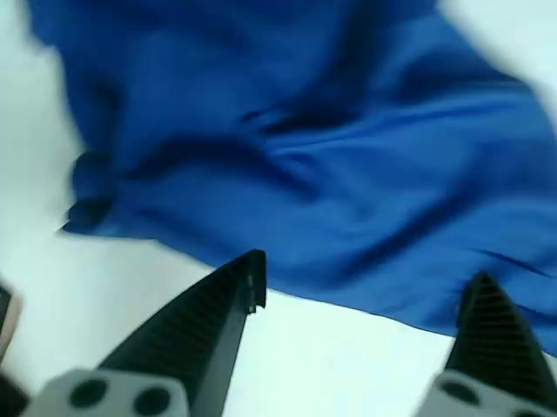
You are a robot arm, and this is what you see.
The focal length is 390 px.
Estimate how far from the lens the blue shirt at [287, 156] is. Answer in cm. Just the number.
20.8

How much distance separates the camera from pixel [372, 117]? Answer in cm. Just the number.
19.9

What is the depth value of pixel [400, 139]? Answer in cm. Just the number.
20.7

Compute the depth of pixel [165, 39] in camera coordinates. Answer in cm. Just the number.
18.9

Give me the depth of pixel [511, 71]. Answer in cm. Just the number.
20.2

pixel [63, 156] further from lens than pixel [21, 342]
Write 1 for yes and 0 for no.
0

